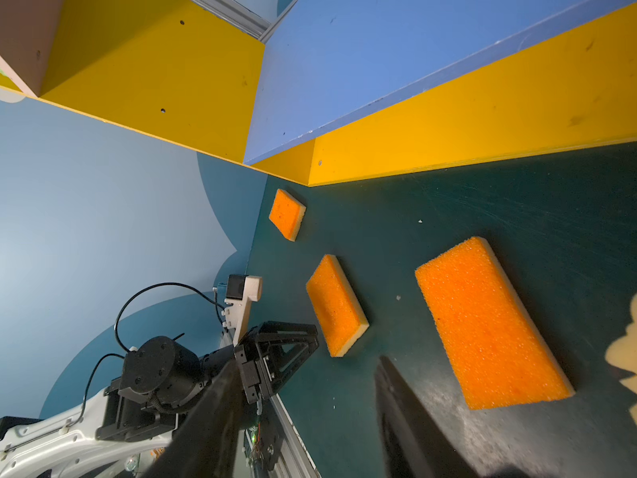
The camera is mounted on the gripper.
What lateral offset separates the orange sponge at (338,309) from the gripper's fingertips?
right: 0.05 m
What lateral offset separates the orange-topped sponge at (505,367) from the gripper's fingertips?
right: 0.15 m
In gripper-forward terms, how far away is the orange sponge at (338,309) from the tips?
0.21 m
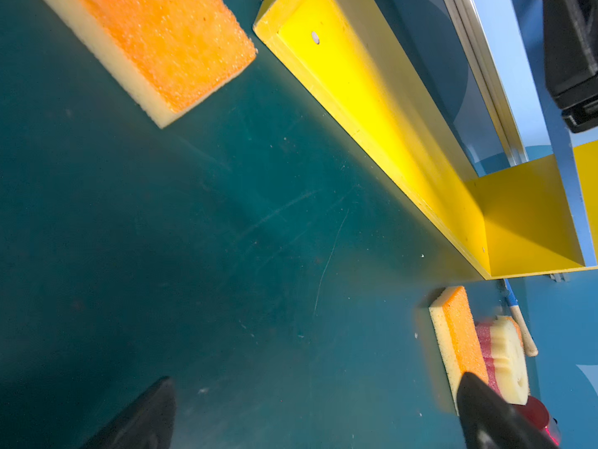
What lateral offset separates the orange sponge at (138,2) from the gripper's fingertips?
left: 0.07 m
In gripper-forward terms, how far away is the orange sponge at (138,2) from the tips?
0.08 m
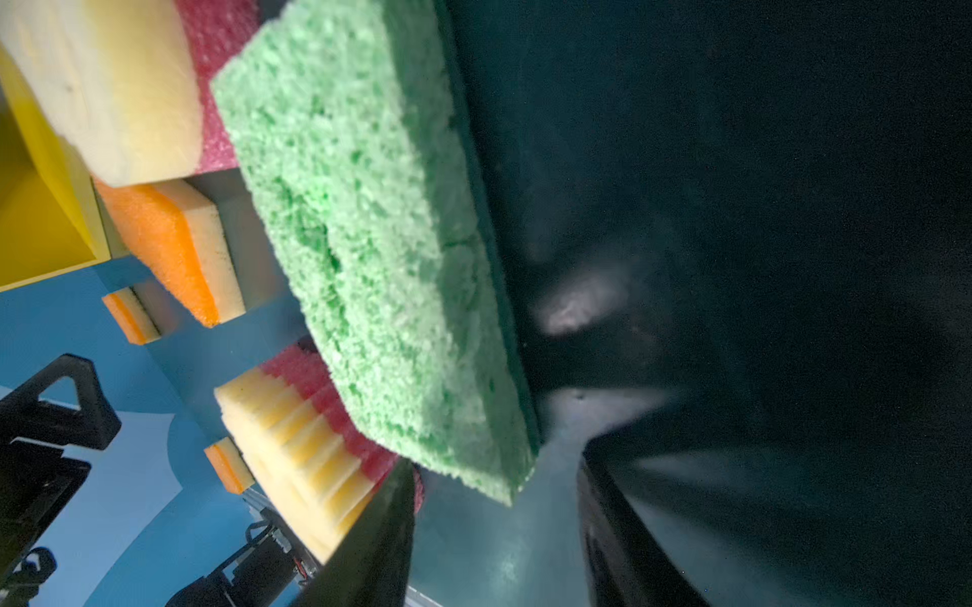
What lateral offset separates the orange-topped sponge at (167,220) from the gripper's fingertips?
left: 0.15 m
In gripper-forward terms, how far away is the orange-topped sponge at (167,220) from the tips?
0.09 m
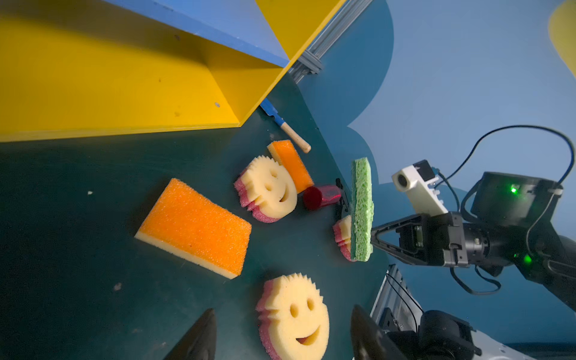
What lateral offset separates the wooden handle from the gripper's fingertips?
right: 0.02 m
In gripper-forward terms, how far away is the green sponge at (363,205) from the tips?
0.15 m
